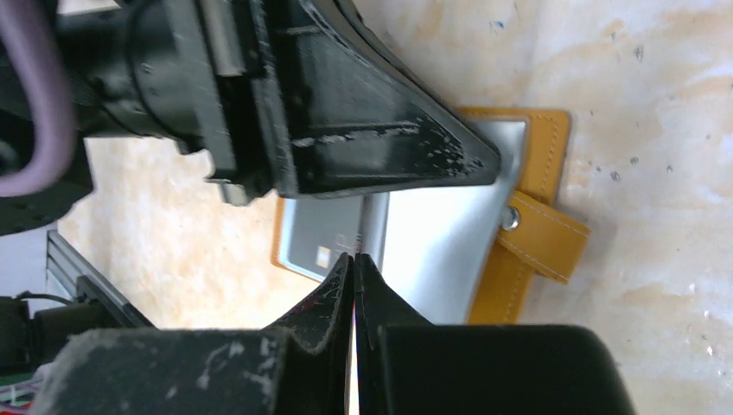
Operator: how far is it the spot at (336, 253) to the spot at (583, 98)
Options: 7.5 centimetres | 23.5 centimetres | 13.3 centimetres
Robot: 13.3 centimetres
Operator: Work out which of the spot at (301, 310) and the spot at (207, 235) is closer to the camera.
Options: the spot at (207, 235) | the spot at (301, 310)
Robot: the spot at (301, 310)
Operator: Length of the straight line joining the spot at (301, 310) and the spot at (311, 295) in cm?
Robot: 1.2 centimetres.
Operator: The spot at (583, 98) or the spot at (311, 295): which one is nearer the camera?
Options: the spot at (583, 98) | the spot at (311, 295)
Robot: the spot at (311, 295)
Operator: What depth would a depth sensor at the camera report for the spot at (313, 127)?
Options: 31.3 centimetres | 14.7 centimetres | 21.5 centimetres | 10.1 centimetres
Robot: 14.7 centimetres
